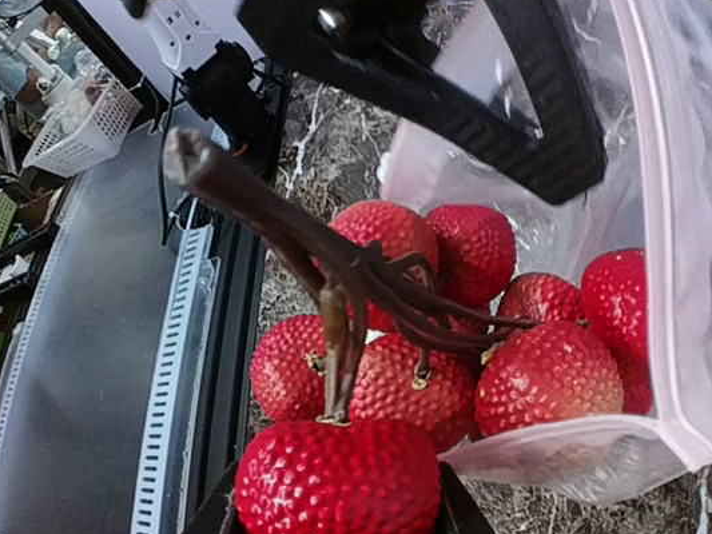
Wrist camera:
> Can you estimate how far the point at (54, 338) is from the point at (410, 466)?
[A] 106 cm [B] 66 cm [C] 169 cm [D] 270 cm
B
> the depth at the point at (92, 391)?
[A] 77 cm [B] 46 cm
B
> How much distance separates the camera from the point at (91, 230)?
[A] 94 cm [B] 66 cm
B
> Quick one: depth of the point at (529, 513)?
[A] 35 cm [B] 25 cm [C] 17 cm
B
> Work out how far the point at (54, 338) is from the camera's viewpoint.
[A] 12 cm [B] 33 cm [C] 20 cm [D] 56 cm
D
> Are the camera and the point at (410, 466) separated by more than 10 cm?
[A] Yes [B] No
B
